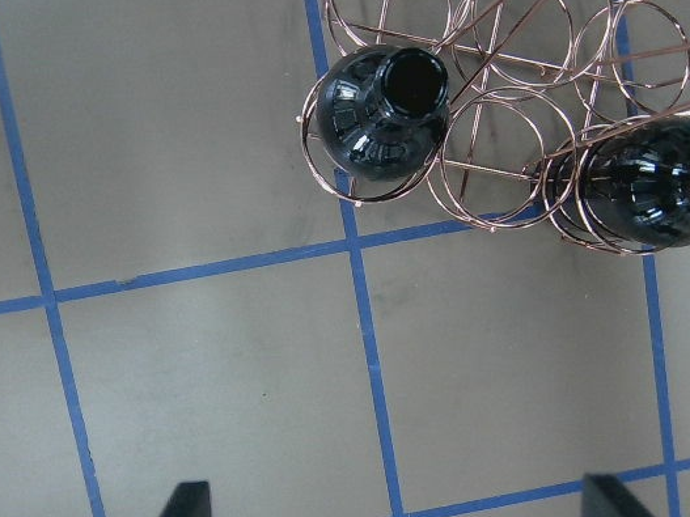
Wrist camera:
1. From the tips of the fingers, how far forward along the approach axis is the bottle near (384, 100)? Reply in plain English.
About 0.079 m, forward only.
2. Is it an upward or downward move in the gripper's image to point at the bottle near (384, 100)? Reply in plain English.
Up, in the camera frame.
